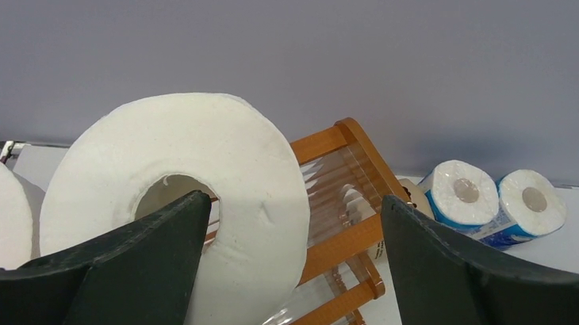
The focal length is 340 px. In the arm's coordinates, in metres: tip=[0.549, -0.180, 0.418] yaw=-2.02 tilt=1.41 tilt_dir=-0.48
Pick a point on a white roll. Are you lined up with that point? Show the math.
White roll: pixel (177, 137)
Where the gripper would land if lowered vertically: (293, 200)
Gap right in the picture ≈ -0.050 m
Gap up in the picture ≈ 0.016 m
Picture right, in the arm's axes = (cos(yaw), sin(yaw)) = (cos(-2.02), sin(-2.02)) = (-0.434, -0.901)
Picture up, in the arm's axes = (-sin(yaw), cos(yaw)) = (0.901, -0.434)
Move = gap right × picture right + gap up × picture up = -0.050 × (-0.434, -0.901) + 0.016 × (0.901, -0.434) = (0.036, 0.038) m
Target = tip + move = (0.549, -0.180) + (0.036, 0.038) = (0.585, -0.142) m
Distance to move = √(0.036² + 0.038²) = 0.052 m
Lined up (within 0.02 m)? 0.052 ≥ 0.02, so no
